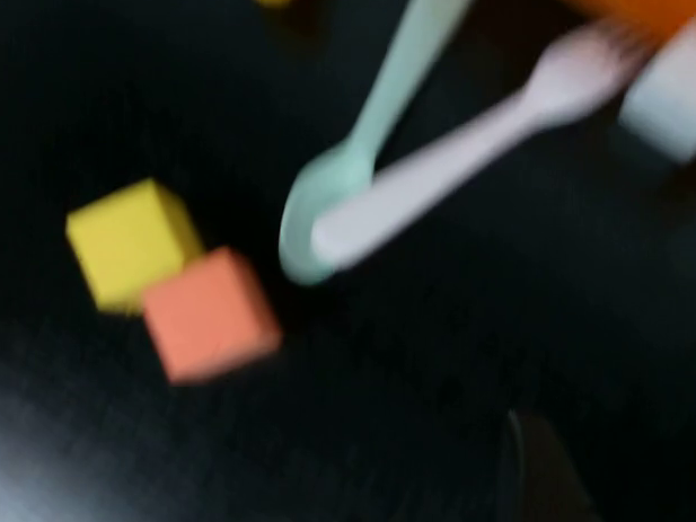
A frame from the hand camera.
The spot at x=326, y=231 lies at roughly 27.6 cm from the camera.
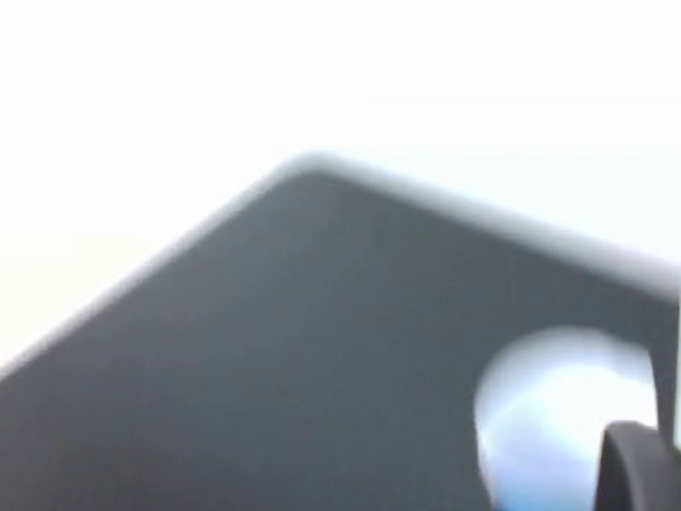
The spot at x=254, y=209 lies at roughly 71.8 cm from the camera.
